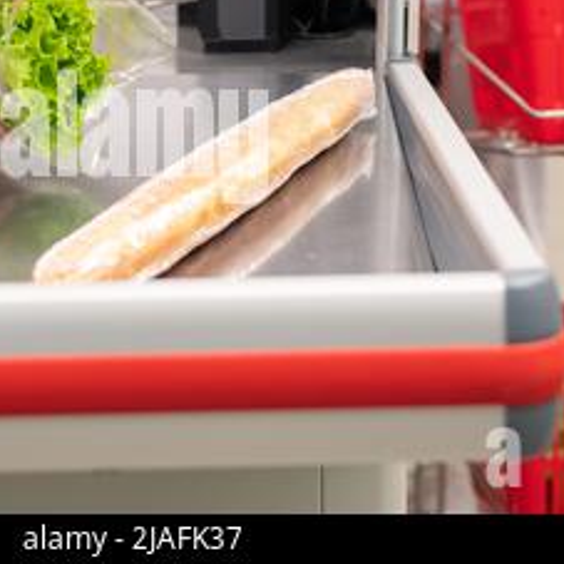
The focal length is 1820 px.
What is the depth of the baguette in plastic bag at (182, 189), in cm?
167.2
